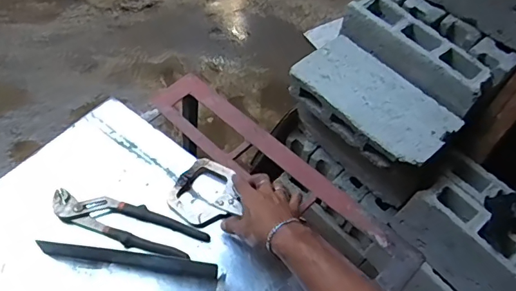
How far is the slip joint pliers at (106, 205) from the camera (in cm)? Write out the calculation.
Edges: (52, 205), (208, 242)
Real span across the line of sight ≈ 24.6 cm
Span in pixels = √((208 − 52)² + (242 − 205)²) = 160 px
Focal length ≈ 450 px
Depth = focal length × real span ÷ span in pixels = 450 × 24.6 ÷ 160 = 69.2 cm
